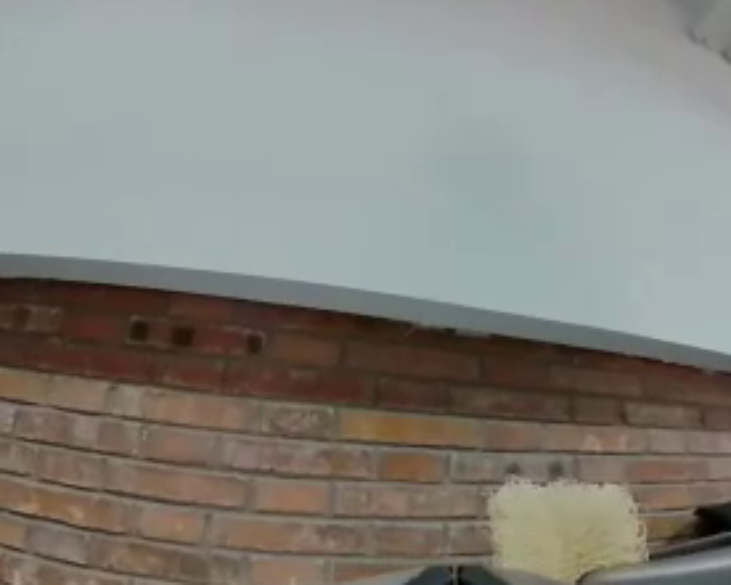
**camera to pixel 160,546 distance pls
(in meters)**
0.503

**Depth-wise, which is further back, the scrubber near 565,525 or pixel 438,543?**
pixel 438,543

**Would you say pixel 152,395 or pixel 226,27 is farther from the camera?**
pixel 226,27

